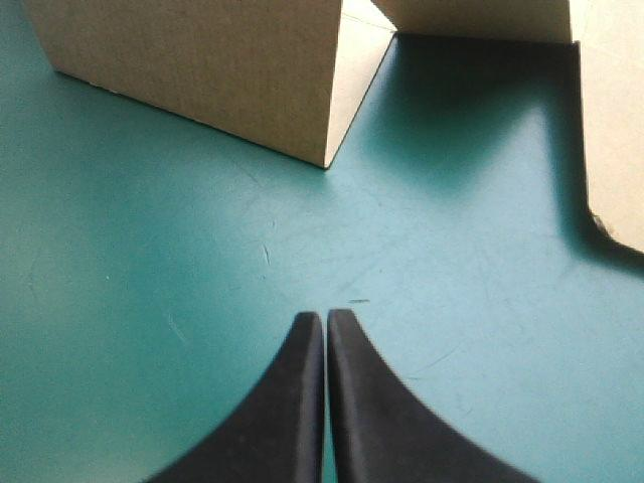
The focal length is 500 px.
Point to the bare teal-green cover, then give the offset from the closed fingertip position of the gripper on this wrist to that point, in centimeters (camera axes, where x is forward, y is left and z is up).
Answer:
(152, 303), offset (12.2, 8.2, -1.1)

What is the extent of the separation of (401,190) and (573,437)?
0.13 metres

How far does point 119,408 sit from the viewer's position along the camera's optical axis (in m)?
0.22

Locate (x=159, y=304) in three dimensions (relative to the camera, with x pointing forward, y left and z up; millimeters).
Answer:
(242, 77, -43)

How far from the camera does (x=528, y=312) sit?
0.23m

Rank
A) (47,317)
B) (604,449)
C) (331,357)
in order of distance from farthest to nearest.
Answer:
(47,317), (604,449), (331,357)

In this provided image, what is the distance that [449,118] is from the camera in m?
0.28

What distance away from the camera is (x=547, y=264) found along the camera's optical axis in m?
0.24

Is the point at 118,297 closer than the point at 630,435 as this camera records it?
No

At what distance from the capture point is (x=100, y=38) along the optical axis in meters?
0.26

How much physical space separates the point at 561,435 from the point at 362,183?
0.475 feet

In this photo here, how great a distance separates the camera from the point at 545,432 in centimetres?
21.0

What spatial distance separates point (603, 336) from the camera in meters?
0.23

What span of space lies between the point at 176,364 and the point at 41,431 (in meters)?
0.06

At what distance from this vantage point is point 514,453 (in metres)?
0.21

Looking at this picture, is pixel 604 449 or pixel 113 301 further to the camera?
pixel 113 301

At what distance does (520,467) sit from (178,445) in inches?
5.61

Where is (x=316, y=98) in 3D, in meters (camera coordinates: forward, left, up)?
(0.228, 0.001, 0.054)
